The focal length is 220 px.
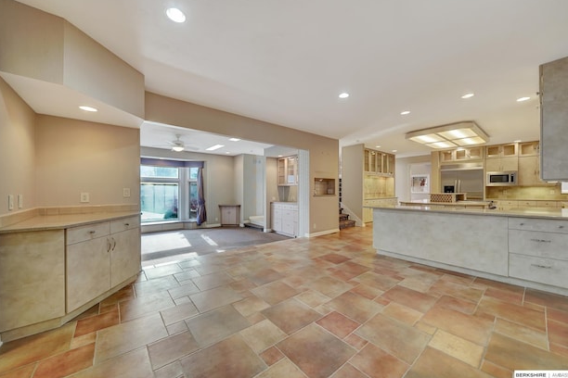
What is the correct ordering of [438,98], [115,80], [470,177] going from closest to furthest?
1. [115,80]
2. [438,98]
3. [470,177]

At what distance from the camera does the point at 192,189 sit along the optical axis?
8.29 m

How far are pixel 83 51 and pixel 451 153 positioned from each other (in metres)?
9.63

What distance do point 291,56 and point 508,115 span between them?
477 centimetres

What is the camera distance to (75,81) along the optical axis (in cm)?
208

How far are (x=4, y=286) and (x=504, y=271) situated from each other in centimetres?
541

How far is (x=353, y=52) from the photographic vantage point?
7.85ft

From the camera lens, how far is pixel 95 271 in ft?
7.85

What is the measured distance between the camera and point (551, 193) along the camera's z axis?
245 inches

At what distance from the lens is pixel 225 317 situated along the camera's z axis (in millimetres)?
2181

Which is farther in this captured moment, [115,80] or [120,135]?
[120,135]

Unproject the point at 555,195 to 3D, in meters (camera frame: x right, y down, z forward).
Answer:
(7.84, 0.18, 6.16)

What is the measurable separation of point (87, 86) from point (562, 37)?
15.6 feet

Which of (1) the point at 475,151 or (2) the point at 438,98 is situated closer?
(2) the point at 438,98

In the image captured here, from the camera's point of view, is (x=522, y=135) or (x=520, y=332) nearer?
(x=520, y=332)

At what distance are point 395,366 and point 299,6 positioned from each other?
114 inches

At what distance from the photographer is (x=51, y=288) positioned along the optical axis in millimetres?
2012

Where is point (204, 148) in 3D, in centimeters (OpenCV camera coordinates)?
(-261, -132, 718)

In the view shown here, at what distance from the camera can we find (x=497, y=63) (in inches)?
101

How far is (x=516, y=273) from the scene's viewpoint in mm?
2785

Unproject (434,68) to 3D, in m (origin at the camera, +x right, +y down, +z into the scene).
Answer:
(1.87, -1.49, 2.67)

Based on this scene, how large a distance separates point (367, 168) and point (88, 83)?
24.7 ft

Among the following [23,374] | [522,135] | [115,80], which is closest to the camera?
[23,374]
